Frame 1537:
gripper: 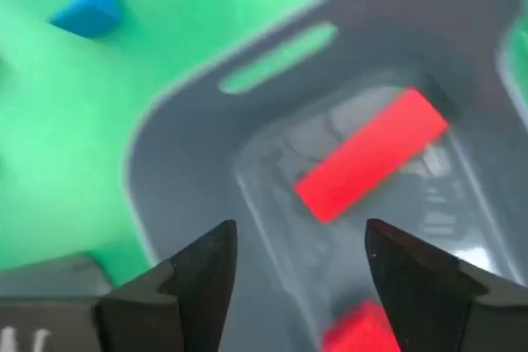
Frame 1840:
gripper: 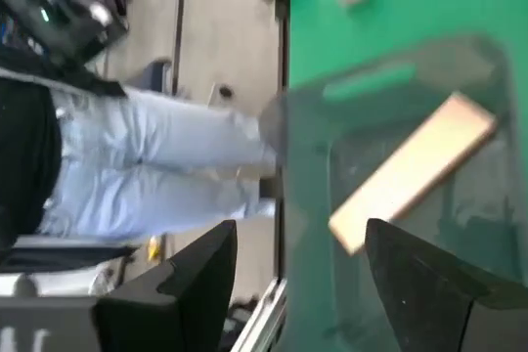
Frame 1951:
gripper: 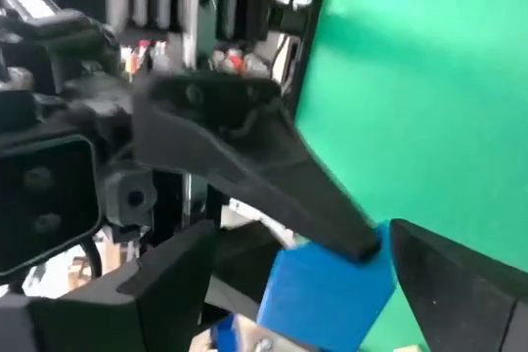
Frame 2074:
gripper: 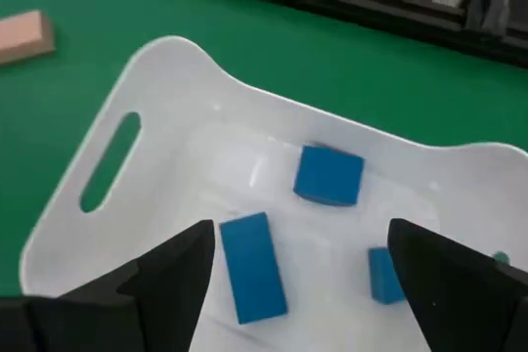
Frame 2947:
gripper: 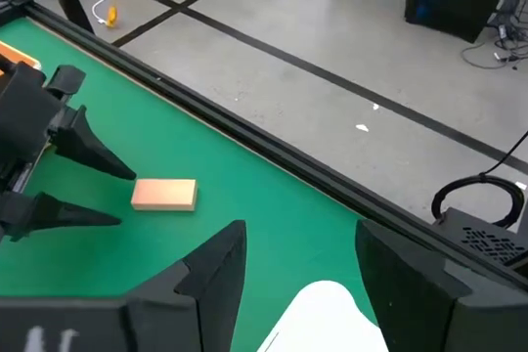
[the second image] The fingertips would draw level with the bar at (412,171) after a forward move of 0.10 metres.
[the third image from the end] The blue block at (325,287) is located 0.03 metres from the end effector's fingertips.
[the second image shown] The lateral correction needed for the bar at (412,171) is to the right.
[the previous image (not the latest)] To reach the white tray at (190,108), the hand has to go left.
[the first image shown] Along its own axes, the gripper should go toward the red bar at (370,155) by 0.04 metres to the right and 0.01 metres up.
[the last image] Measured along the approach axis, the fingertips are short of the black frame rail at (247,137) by 0.25 metres.
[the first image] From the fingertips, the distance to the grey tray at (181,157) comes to 0.07 metres.
